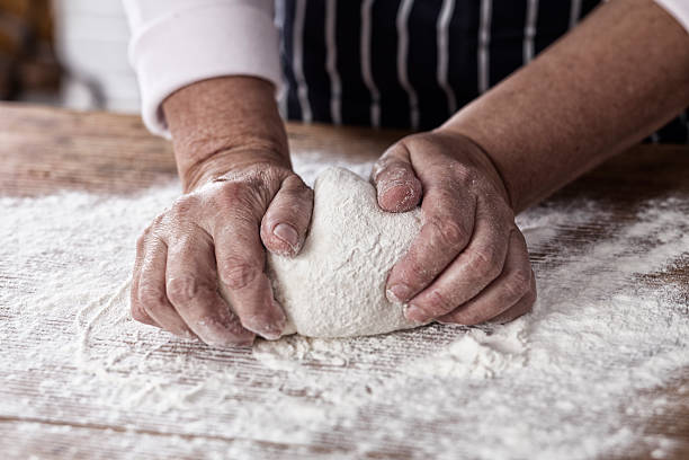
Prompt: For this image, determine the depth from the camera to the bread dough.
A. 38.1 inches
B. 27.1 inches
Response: B

